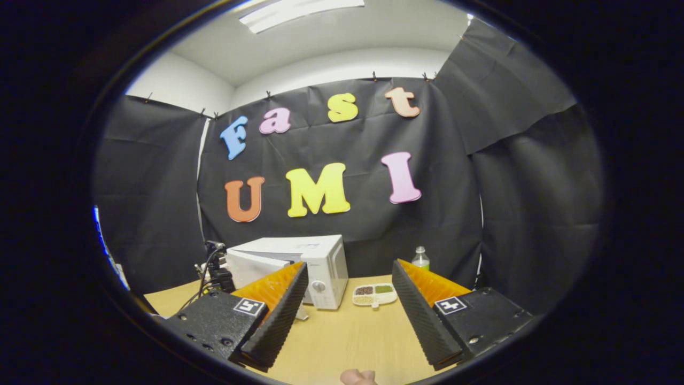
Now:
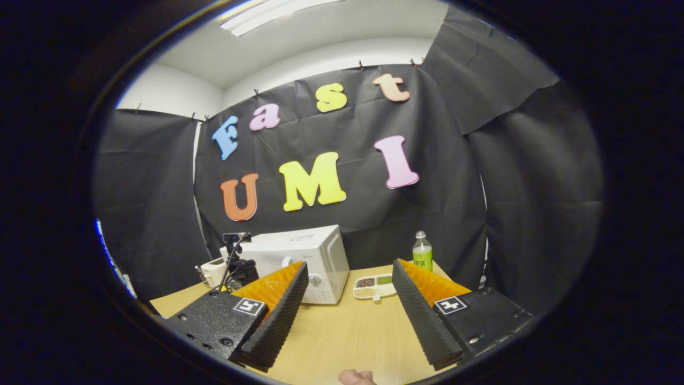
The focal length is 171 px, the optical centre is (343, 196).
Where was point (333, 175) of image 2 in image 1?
[339, 186]
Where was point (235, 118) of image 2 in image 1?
[245, 119]
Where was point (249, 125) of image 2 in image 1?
[259, 127]
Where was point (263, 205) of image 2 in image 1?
[267, 208]
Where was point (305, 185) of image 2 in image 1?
[311, 193]
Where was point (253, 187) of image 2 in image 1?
[258, 190]
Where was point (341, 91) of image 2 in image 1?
[353, 101]
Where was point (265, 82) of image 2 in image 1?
[278, 84]
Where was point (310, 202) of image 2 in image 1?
[314, 210]
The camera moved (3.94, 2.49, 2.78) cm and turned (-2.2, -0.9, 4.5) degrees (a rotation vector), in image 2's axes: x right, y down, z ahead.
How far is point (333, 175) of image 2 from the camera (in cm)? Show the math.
Same point in image 1: (339, 186)
Lens distortion: small
Corrected for the turn = (339, 186) rotated by (2.2, 0.9, -4.5) degrees = (341, 180)
Disparity in x = 341 − 333 = 8 px, too small to triangulate
Estimated depth ≈ 88.3 cm
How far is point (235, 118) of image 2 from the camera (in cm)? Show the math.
Same point in image 1: (245, 119)
Lens distortion: too large to triangulate
Estimated depth ≈ 95.9 cm
